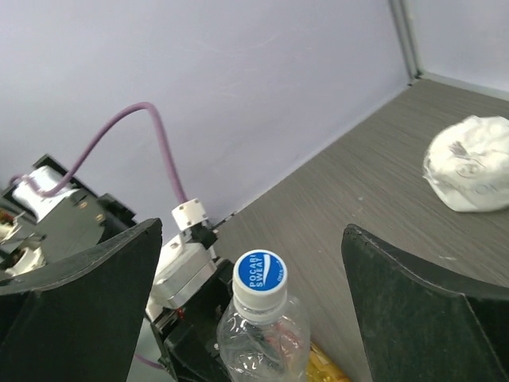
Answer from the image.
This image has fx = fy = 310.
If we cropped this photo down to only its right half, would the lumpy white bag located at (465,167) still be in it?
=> yes
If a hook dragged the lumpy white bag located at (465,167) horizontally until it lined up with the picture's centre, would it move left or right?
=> left
